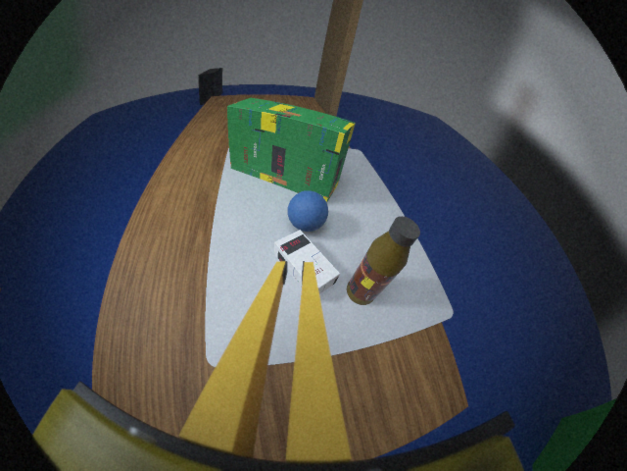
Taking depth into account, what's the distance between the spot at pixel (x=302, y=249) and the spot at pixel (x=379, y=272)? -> roughly 118 millimetres
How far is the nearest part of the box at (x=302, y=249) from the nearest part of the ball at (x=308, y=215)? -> roughly 6 millimetres
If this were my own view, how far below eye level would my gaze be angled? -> roughly 49°
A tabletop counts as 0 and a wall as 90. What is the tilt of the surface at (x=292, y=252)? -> roughly 1°
